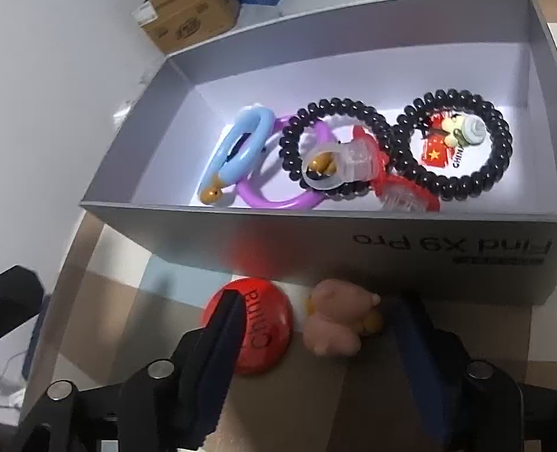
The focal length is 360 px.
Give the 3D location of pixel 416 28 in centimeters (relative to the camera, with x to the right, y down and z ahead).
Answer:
(5.4, -7.9, 12.1)

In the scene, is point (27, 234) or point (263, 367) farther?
point (27, 234)

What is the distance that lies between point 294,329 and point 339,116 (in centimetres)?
10.2

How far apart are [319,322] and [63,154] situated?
1.02 metres

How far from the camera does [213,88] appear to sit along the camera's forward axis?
19.3 cm

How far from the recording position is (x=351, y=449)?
108mm

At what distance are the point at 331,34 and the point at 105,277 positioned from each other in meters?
0.19

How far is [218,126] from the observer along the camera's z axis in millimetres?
217

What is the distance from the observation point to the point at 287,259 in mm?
119

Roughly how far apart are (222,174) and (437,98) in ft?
0.34

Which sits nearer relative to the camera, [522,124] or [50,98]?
[522,124]

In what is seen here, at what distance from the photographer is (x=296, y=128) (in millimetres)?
160

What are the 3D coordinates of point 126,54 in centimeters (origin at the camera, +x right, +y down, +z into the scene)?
(-50.8, -54.0, 100.0)

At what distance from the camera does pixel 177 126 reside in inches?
7.54

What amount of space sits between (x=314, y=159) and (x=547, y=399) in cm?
12.2

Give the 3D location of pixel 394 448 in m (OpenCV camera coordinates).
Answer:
(0.037, 0.077, 0.101)

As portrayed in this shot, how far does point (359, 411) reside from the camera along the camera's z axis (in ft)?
0.37

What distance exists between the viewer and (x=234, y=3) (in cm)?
98.3

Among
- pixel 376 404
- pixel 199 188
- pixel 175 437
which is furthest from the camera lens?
pixel 199 188

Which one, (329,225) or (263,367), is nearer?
(329,225)

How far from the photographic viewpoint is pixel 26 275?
11.9 centimetres

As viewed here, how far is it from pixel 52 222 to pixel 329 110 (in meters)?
0.98

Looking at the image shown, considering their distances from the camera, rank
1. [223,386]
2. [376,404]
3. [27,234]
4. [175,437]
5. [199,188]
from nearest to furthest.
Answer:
[175,437]
[223,386]
[376,404]
[199,188]
[27,234]
